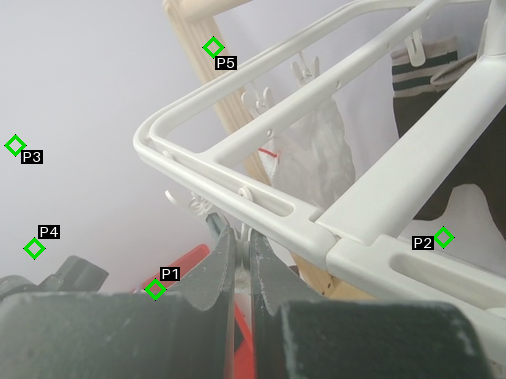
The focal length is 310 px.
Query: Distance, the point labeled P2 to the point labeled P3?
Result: roughly 82.7 cm
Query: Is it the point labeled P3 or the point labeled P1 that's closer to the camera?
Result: the point labeled P3
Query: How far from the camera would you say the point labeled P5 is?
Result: roughly 35.4 cm
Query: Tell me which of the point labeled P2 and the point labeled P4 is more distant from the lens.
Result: the point labeled P4
